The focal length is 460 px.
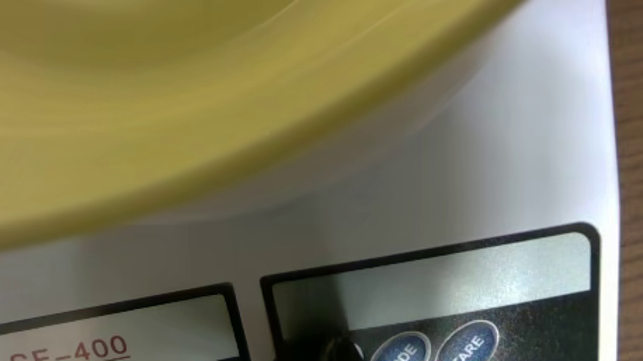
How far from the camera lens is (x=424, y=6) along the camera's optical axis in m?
0.078

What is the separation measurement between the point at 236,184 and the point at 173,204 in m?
0.011

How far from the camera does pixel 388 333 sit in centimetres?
8.6

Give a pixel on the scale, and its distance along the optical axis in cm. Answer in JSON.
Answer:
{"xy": [525, 166], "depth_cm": 8.4}

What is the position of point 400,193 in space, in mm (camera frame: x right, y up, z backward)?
(14, -2, -83)

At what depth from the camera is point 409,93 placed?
3.15 inches

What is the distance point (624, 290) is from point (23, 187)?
12.6cm

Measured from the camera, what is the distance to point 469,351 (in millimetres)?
89

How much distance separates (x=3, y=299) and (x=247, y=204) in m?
0.045

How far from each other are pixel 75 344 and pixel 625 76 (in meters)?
0.123

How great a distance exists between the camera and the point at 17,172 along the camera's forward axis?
0.075 m

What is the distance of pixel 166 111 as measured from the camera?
0.079 m

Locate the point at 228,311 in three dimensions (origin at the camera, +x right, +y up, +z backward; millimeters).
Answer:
(-17, -24, -81)

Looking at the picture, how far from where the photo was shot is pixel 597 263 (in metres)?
0.088

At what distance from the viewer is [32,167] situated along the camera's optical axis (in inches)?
2.96
